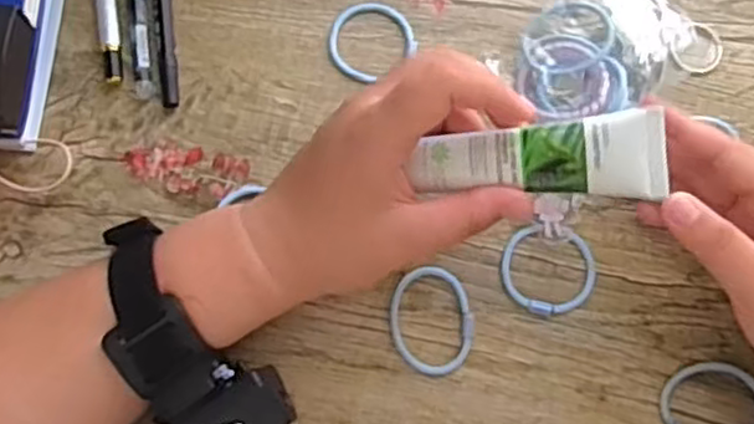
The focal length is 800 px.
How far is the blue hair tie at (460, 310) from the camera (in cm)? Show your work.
Edge pixels: (432, 265), (432, 378)
Real span ≈ 5.8 cm
Span in the image = 378 - 265 = 113 px
Distance = focal length * real span / span in the image = 800 * 5.8 / 113 = 41.1 cm
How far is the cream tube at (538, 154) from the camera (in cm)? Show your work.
Edge pixels: (410, 159), (668, 159)
Real span ≈ 11.1 cm
Span in the image = 668 - 410 = 258 px
Distance = focal length * real span / span in the image = 800 * 11.1 / 258 = 34.4 cm
